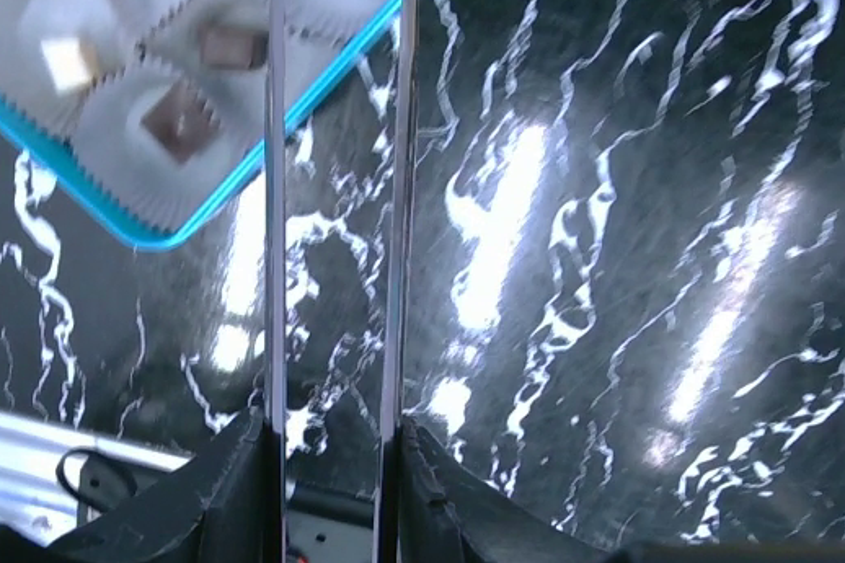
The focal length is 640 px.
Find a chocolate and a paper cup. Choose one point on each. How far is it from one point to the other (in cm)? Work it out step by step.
Chocolate: pixel (180, 121), depth: about 28.5 cm
Paper cup: pixel (41, 35), depth: about 26.5 cm
Offset across the image: about 6.1 cm
Depth offset = 28.5 - 26.5 = 2.0 cm
Total distance = sqrt(offset across the image^2 + depth offset^2) = sqrt(6.1^2 + 2.0^2) = 6.4 cm
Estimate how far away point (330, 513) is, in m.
0.384
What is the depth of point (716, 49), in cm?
27.4
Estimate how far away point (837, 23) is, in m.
0.267
